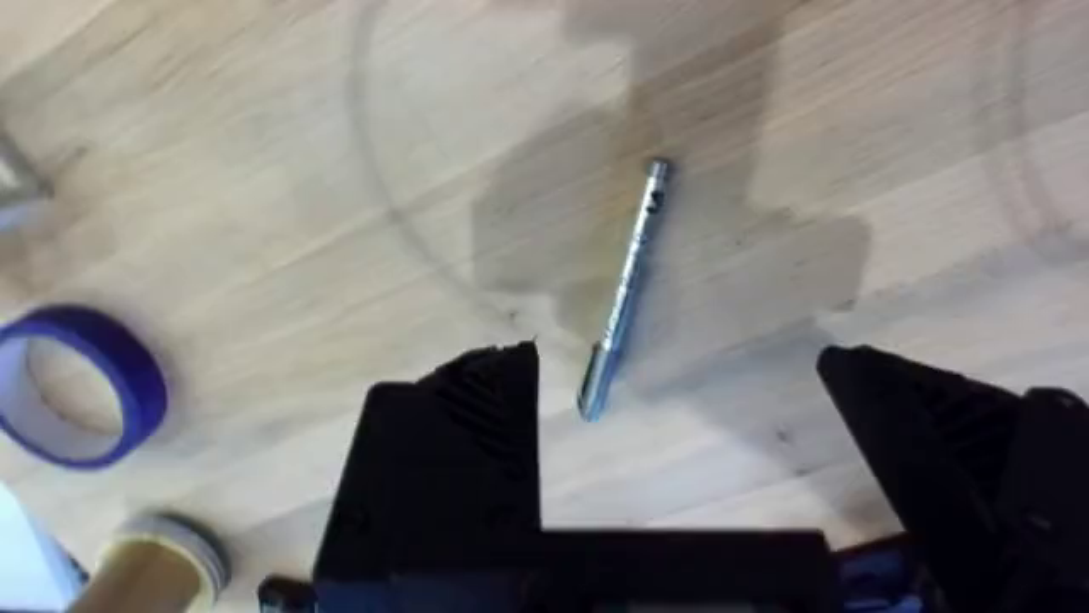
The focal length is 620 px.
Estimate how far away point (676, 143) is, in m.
0.283
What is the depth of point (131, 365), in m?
0.349
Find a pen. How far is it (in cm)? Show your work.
Position in the image: (623, 286)
Opposite edges: (586, 420), (667, 158)
Span in the image = √((667 − 586)² + (420 − 158)²) = 274 px
Real span ≈ 14.1 cm
Distance = focal length × real span / span in the image = 620 × 14.1 / 274 = 31.9 cm
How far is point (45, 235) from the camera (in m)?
0.338
